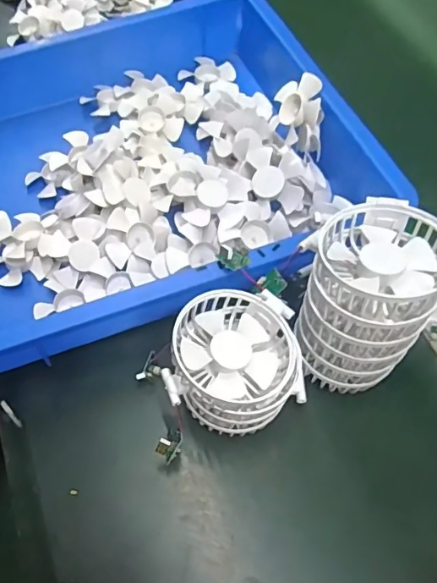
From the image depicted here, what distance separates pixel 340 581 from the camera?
0.388 m

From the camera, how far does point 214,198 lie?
49.2 centimetres

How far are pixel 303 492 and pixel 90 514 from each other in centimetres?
17.9

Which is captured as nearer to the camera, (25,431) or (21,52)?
(25,431)

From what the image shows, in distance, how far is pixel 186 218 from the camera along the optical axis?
1.583 feet

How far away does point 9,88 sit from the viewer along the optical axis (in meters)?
0.582

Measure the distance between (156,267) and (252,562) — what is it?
27.0 cm

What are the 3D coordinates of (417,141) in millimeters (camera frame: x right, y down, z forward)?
(233, -176, 656)

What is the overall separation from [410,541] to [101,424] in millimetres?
268

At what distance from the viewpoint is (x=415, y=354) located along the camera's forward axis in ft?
1.589

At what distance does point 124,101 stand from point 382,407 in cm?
44.0

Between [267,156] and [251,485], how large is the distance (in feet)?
1.026

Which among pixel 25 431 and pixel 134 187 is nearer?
pixel 25 431

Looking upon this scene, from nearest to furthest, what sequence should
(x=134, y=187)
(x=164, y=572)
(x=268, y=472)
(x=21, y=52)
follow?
(x=164, y=572) < (x=268, y=472) < (x=134, y=187) < (x=21, y=52)

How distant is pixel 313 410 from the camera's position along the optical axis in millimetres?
450

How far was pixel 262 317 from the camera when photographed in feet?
1.287

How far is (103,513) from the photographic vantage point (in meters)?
0.396

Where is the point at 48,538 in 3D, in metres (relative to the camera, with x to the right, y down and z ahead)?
(-0.139, 0.202, 0.377)

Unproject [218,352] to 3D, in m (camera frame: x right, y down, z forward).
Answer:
(-0.002, 0.046, 0.367)

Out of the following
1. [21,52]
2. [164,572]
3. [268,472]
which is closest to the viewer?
[164,572]

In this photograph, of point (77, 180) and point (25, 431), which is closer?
point (25, 431)

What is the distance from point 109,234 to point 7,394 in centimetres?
18.1

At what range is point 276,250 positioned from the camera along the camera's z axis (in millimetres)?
442
